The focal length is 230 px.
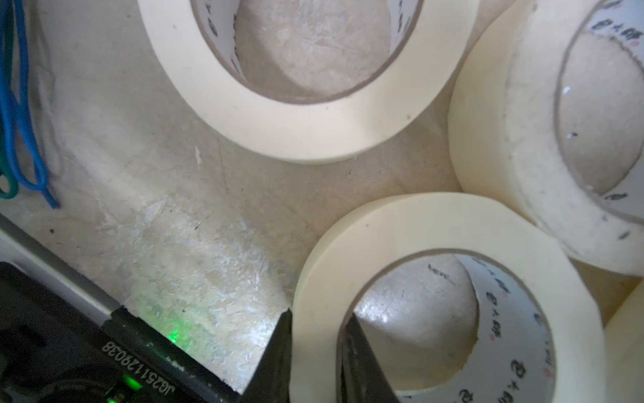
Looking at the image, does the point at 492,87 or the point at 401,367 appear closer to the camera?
the point at 492,87

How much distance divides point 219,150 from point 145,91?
0.156ft

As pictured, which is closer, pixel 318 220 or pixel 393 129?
pixel 393 129

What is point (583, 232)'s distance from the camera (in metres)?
0.078

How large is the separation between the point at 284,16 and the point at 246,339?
15.9 centimetres

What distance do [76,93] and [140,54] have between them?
0.130ft

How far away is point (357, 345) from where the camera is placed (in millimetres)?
74

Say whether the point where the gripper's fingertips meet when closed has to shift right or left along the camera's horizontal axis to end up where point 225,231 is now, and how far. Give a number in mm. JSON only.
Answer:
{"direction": "left", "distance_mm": 51}

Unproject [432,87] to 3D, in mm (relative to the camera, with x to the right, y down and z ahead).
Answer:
(38, -35, 76)

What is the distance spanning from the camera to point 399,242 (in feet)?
0.265

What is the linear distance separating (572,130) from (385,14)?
0.343 feet

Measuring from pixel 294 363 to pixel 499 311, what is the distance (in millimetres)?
92

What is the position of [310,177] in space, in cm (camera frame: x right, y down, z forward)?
(-0.5, -1.0, 11.6)

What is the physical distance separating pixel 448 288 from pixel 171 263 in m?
0.149

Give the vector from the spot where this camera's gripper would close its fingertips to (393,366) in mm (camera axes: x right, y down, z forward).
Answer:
(40, 36, 27)

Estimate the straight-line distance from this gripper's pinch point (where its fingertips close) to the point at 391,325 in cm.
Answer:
4.8

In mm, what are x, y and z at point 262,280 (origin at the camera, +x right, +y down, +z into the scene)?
(-31, 42, 122)

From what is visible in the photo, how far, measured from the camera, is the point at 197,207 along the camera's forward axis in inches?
4.73

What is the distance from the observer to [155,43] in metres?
0.078

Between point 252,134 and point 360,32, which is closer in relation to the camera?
point 252,134

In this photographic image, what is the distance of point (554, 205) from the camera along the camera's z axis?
0.078 m

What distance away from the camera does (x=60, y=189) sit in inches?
4.82

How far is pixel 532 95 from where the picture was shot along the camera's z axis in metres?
0.075

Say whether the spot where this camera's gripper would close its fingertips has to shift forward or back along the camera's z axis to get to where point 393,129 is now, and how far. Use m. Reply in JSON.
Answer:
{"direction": "back", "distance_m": 0.017}

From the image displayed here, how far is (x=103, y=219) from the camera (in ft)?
0.404
